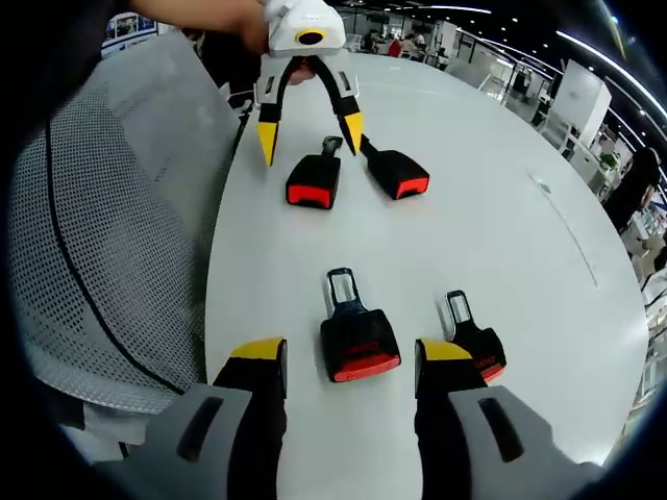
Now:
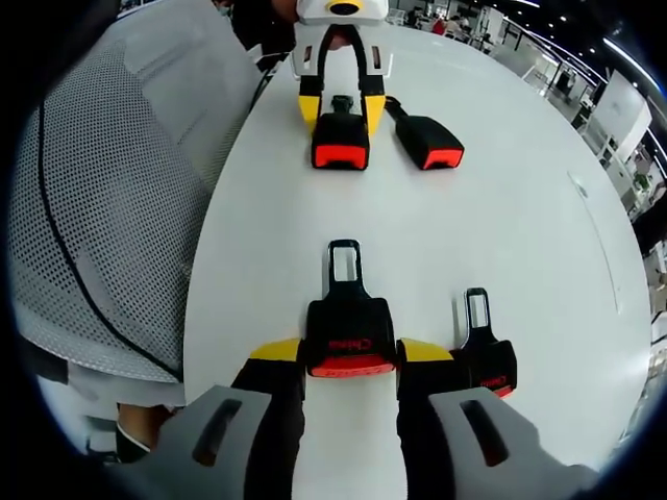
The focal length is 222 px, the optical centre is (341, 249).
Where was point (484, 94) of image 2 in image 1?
[444, 113]
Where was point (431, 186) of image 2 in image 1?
[405, 212]
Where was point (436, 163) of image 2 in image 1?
[406, 191]
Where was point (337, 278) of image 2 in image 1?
[339, 300]
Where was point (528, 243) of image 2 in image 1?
[497, 245]
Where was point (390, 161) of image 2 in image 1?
[366, 195]
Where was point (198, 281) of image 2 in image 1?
[212, 317]
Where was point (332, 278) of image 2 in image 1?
[335, 301]
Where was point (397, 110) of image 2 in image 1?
[367, 147]
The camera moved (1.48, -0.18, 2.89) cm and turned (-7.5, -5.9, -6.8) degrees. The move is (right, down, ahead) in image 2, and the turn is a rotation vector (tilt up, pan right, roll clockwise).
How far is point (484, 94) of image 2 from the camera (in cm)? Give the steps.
In image 1: (444, 113)
Lens distortion: too large to triangulate
Depth by eye: about 34.4 cm
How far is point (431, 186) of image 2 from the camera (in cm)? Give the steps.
In image 1: (405, 212)
Lens distortion: too large to triangulate
Depth by eye: about 19.0 cm
